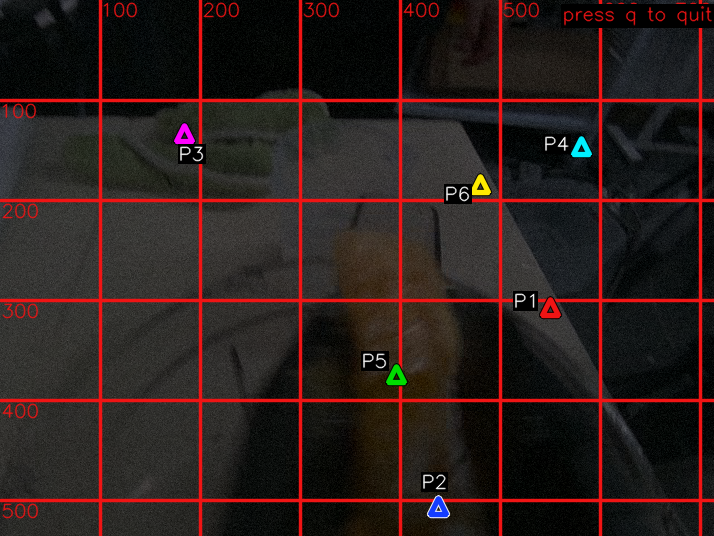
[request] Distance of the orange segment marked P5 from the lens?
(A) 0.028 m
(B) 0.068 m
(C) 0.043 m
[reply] B
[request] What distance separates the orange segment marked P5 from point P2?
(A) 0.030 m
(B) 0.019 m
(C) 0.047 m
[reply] B
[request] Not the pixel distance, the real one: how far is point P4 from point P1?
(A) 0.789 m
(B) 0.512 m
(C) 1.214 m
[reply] C
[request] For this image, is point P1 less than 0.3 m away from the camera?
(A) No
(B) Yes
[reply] A
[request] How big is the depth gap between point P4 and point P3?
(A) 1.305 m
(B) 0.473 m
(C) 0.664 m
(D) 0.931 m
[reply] D
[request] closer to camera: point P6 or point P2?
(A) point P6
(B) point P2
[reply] B
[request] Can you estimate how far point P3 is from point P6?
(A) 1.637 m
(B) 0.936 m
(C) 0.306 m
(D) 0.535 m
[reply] C
